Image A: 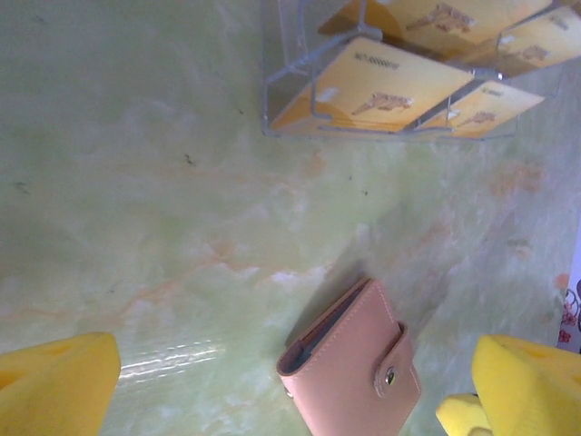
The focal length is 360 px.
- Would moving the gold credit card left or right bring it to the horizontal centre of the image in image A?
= left
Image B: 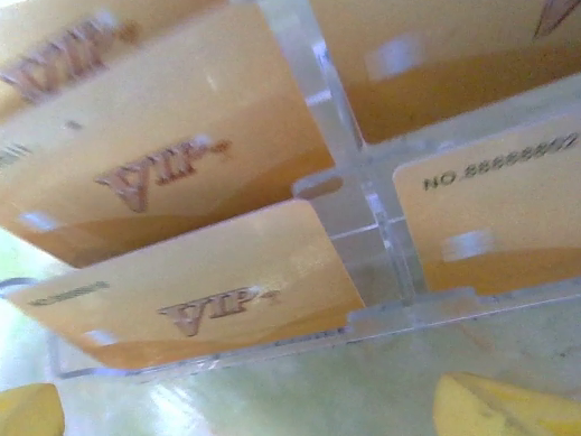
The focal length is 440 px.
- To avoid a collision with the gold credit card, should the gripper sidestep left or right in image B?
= right
